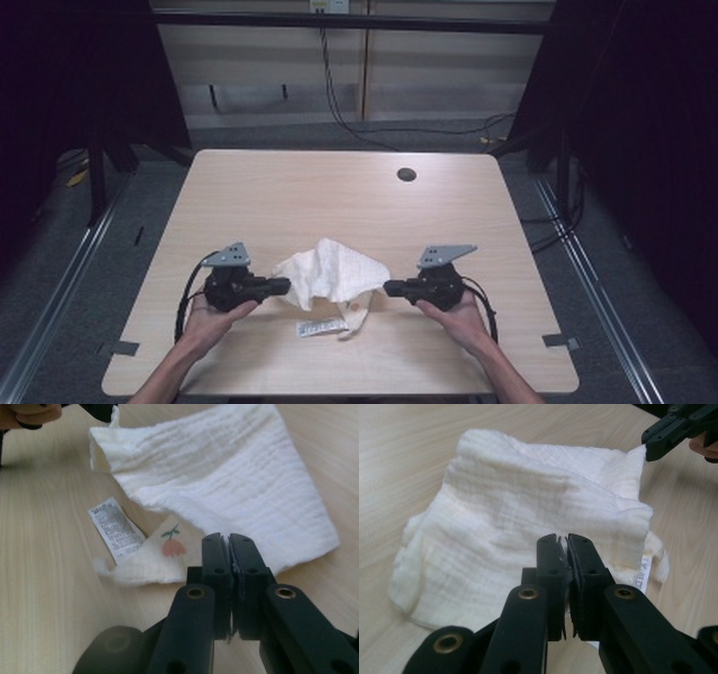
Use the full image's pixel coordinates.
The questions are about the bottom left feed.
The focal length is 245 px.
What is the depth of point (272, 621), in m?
0.06
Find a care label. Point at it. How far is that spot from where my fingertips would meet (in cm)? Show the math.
Where the fingertips would meet: pixel (223, 553), depth ≈ 11.2 cm
Care label: pixel (115, 529), depth ≈ 21.5 cm
Forward = object depth − fingertip depth = 21.5 − 11.2 = 10.3 cm
Right of the fingertips ≈ -8.6 cm
Down from the fingertips ≈ -1.5 cm
Total distance = √(forward² + right² + down²) = √(10.3² + (-8.6)² + (-1.5)²) = 13.5 cm
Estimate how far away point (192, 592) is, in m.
0.07
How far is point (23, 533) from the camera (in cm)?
23.8
